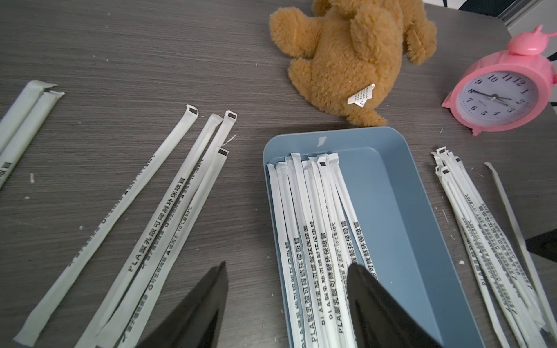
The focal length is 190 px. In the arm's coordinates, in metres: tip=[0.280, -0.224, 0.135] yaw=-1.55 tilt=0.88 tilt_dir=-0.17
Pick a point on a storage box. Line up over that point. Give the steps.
Storage box: at (391, 210)
Spot straight below the gripper: (256, 265)
Gap right in the picture ≈ 0.168 m
Gap up in the picture ≈ 0.058 m
Picture right, in the arm's axes = (cos(yaw), sin(yaw)) = (cos(-1.55), sin(-1.55)) = (0.021, -1.000)
Picture up, in the arm's axes = (-sin(yaw), cos(yaw)) = (1.000, 0.021)
Move = gap right × picture right + gap up × picture up = 0.168 × (0.021, -1.000) + 0.058 × (1.000, 0.021) = (0.062, -0.167) m
Target = tip + move = (0.280, -0.224) + (0.062, -0.167) = (0.342, -0.391) m
Length of the move = √(0.062² + (-0.167)²) = 0.178 m
Lined up to begin with (within 0.02 m)? 0.178 ≥ 0.02, so no
